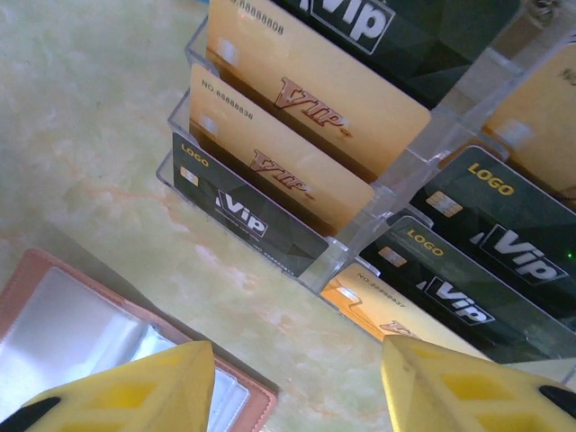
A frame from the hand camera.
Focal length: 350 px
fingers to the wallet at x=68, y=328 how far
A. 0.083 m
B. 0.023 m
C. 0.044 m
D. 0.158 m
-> D
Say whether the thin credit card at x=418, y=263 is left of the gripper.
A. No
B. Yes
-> A
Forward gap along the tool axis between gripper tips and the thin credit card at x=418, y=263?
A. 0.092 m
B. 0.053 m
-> B
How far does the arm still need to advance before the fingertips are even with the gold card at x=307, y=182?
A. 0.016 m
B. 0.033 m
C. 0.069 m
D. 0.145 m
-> C
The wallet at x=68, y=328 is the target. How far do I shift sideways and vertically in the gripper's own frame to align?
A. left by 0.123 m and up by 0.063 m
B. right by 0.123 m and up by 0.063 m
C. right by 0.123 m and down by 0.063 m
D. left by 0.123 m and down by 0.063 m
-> D
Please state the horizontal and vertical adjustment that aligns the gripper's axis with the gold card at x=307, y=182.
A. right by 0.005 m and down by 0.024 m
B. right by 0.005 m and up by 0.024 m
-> B
